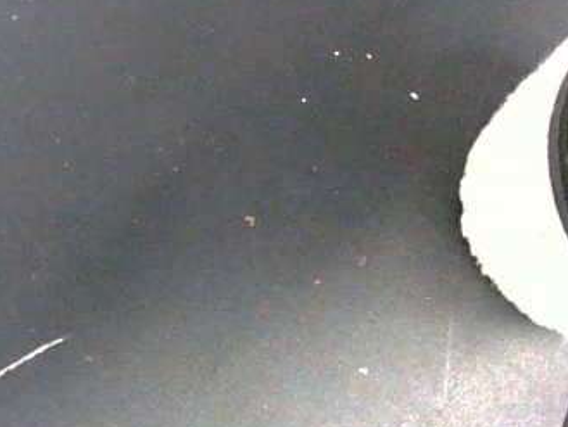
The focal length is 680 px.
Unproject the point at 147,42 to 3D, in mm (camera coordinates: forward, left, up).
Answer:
(230, 47, 59)

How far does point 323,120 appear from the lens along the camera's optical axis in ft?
0.784

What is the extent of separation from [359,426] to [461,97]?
12.2cm

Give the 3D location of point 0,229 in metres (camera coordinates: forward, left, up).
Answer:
(0.210, 0.090, -0.005)

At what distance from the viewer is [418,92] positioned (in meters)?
0.249

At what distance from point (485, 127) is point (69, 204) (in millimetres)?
146

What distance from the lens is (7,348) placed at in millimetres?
204

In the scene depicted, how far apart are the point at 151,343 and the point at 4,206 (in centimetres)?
6.4

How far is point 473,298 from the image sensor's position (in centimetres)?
24.0

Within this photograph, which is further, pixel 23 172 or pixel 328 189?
pixel 328 189

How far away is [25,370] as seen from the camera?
0.204 meters

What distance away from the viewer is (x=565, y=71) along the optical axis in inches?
7.43

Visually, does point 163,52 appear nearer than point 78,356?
No

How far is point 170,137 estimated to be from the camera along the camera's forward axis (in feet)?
0.742

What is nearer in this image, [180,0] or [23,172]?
[23,172]

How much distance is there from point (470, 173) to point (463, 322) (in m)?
0.051

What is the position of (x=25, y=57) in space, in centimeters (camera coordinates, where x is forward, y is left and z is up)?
(22.0, 8.6, 5.2)

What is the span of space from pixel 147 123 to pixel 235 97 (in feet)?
0.104

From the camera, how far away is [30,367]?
0.672ft

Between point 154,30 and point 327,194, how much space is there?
0.082 metres

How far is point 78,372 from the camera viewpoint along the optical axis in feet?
0.681
